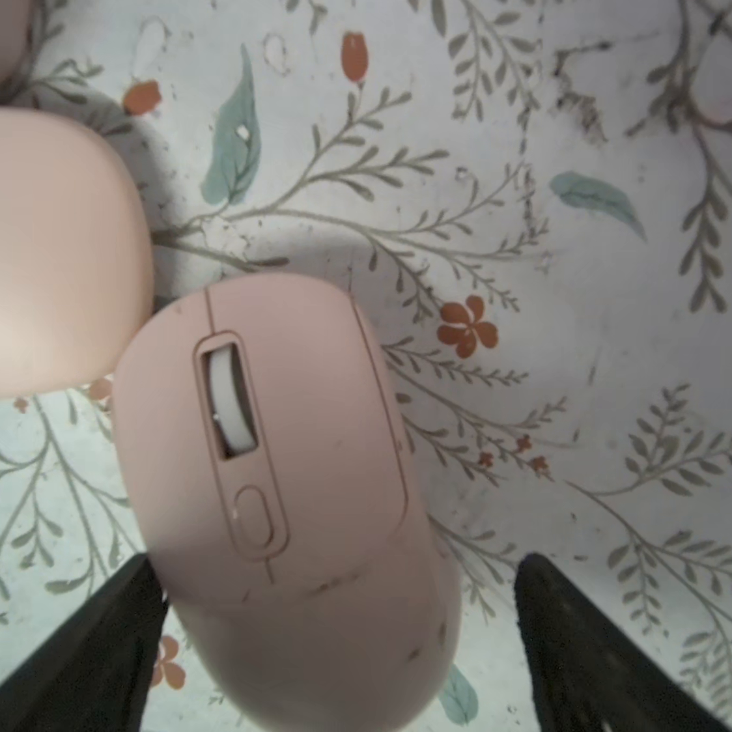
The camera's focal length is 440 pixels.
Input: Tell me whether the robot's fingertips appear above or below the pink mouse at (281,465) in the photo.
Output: below
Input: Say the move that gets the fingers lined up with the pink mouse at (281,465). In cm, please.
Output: left: 1.1 / up: 3.3
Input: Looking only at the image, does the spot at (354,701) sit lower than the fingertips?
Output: yes
